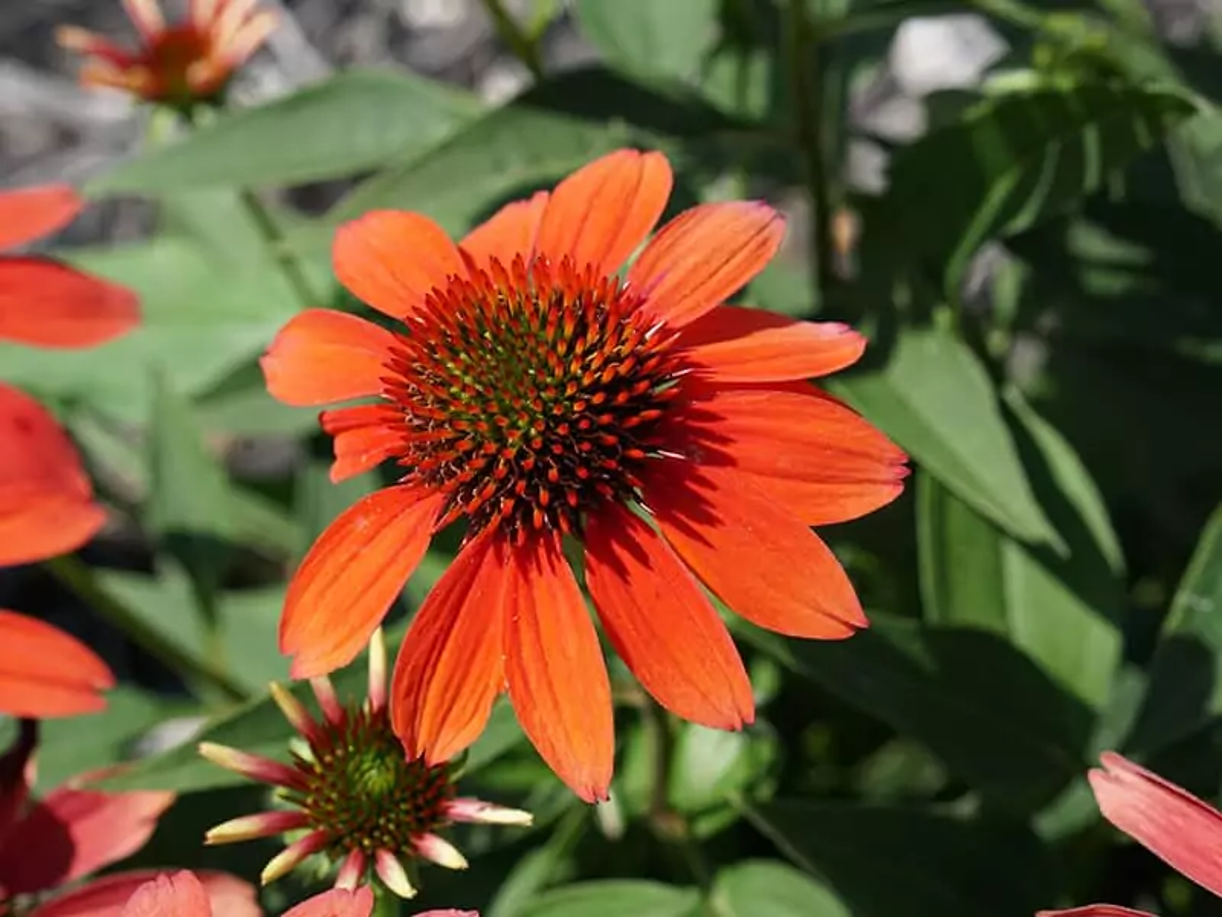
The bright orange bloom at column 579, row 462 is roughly 7.7 centimetres across.
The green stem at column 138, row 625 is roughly 0.3 centimetres across.
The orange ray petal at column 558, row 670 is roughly 1.1 centimetres across.
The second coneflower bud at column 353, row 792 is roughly 3.8 centimetres across.
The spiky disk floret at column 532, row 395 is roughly 3.4 centimetres across.
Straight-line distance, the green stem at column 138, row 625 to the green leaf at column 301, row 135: 8.2 centimetres.
